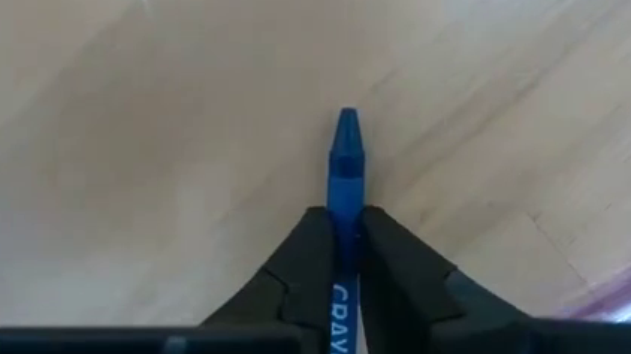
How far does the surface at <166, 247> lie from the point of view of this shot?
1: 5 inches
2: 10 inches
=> 1
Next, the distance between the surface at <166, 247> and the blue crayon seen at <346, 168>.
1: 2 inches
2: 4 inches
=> 1
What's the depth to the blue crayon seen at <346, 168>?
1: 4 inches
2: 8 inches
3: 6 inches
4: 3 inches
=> 1
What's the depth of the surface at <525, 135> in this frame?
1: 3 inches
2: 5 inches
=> 2
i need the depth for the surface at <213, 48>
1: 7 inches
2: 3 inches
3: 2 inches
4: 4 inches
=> 4
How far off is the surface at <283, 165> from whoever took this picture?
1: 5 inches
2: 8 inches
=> 1
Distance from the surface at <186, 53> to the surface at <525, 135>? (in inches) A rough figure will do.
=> 3 inches
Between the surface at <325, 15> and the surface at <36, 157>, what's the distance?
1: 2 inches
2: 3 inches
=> 2
